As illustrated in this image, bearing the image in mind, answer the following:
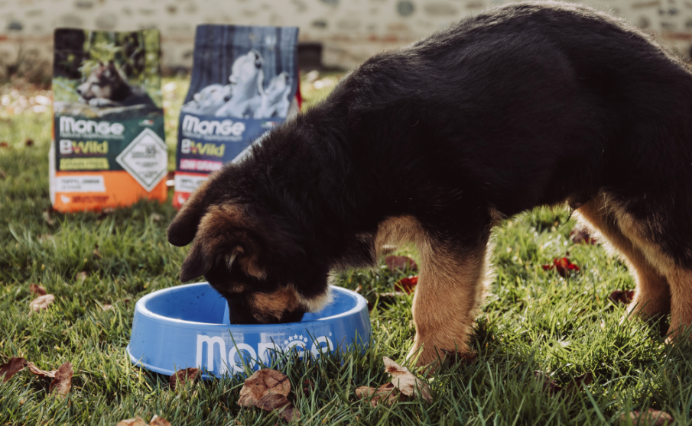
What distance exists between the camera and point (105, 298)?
298cm

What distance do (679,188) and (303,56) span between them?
902cm

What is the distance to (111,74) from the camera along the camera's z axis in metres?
4.43

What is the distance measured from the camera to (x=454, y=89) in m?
2.36

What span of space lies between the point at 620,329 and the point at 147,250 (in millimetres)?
2452

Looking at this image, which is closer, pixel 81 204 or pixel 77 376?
pixel 77 376

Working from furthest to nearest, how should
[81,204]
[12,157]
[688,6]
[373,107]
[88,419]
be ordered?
1. [688,6]
2. [12,157]
3. [81,204]
4. [373,107]
5. [88,419]

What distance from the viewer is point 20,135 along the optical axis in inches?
249

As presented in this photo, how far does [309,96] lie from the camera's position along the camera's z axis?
753cm

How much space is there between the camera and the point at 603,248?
318 cm

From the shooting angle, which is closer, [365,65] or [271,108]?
[365,65]

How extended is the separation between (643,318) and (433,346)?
1.01 metres

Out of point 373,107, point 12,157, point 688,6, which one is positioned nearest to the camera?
point 373,107

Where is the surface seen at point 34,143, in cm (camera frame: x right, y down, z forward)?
(-310, -70, 613)

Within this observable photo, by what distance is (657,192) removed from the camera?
2.50 m

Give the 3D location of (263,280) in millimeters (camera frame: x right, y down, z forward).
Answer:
(-297, 243, 2223)

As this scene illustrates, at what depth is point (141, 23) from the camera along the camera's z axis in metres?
11.0

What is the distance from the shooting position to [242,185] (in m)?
2.30

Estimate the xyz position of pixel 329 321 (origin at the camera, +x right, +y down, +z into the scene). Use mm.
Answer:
(-60, 404, 2315)

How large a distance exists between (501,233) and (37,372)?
2532 millimetres

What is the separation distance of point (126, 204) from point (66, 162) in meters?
0.50

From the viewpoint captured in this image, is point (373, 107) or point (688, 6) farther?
point (688, 6)

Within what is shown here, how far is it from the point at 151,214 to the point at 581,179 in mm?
2779
